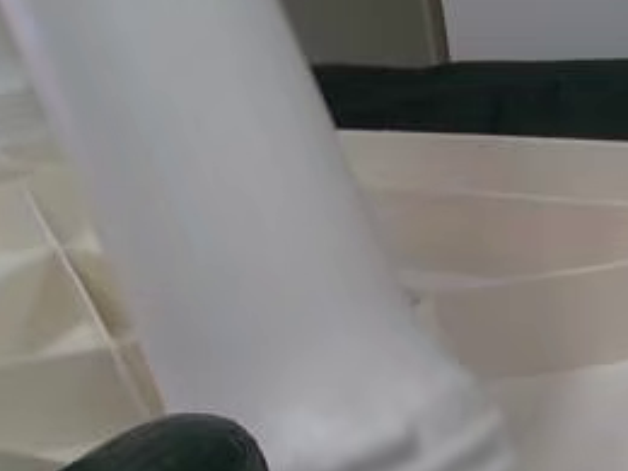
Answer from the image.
Range to point (462, 42)?
Answer: Looks like 24.0 inches.
Where along the depth axis is point (83, 464), counting from the camera?
Answer: Somewhere near 3.4 inches.
What's the camera's distance to point (194, 450)?
Answer: Its depth is about 3.6 inches.
Next, the distance between point (163, 440) and point (462, 42).
Answer: Somewhere around 21.5 inches.
Estimate the real-world distance between point (194, 450) and point (83, 464).
Answer: My estimate is 0.4 inches.
What's the range from the camera to point (163, 440)?
Answer: About 3.6 inches from the camera.
